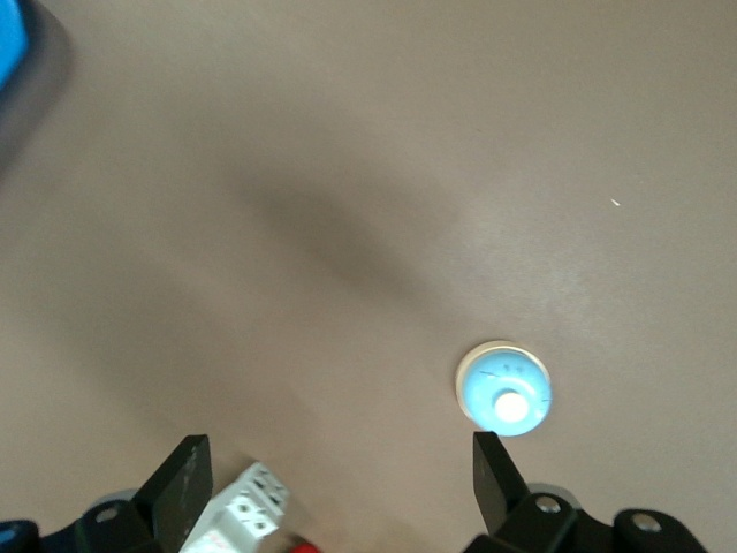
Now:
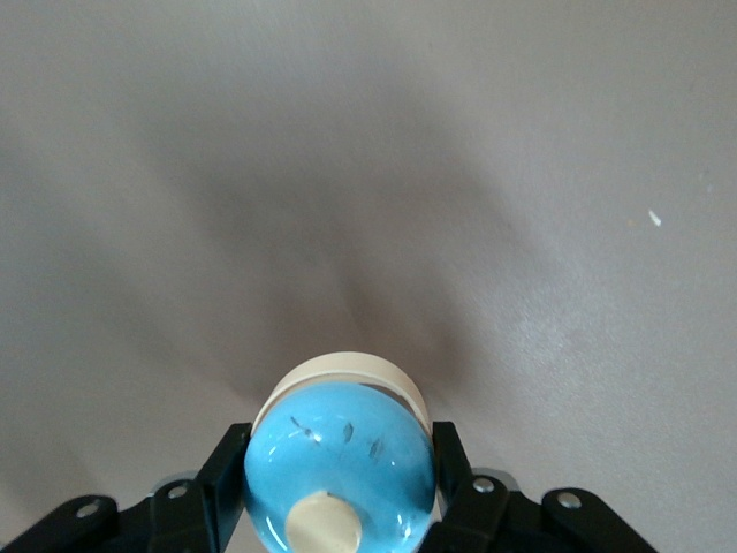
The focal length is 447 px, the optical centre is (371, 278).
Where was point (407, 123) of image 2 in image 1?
[471, 173]
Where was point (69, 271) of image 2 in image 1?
[284, 289]
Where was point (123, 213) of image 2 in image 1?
[313, 250]
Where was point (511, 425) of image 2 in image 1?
[556, 330]
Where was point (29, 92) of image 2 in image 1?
[248, 190]
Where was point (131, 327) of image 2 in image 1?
[326, 315]
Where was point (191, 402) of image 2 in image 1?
[368, 352]
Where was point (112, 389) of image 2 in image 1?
[318, 354]
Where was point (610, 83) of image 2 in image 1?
[579, 134]
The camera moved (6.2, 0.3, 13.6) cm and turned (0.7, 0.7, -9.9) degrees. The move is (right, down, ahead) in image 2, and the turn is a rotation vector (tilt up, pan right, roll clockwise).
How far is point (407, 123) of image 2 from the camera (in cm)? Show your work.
In image 1: (471, 173)
Lens distortion: small
With the camera's turn undone = (471, 173) rotated by (-0.7, -0.7, 9.9) degrees = (481, 197)
Disparity in x = 481 − 407 = 74 px
Pixels from centre = 481 − 371 = 110 px
Depth = (focal length × move right − pixels from centre × move ahead) / disparity = (447 × 6.2 − 110 × 13.6) / 74 = (2771.4 − 1496) / 74 = 1275.4 / 74 = 17.2 cm
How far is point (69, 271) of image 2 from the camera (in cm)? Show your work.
In image 1: (284, 289)
Lens distortion: small
With the camera's turn undone = (284, 289) rotated by (-0.7, -0.7, 9.9) degrees = (277, 279)
Disparity in x = 277 − 69 = 208 px
Pixels from centre = 277 − 371 = -94 px
Depth = (focal length × move right − pixels from centre × move ahead) / disparity = (447 × 6.2 − (-94) × 13.6) / 208 = (2771.4 − (-1278.4)) / 208 = 4049.8 / 208 = 19.5 cm
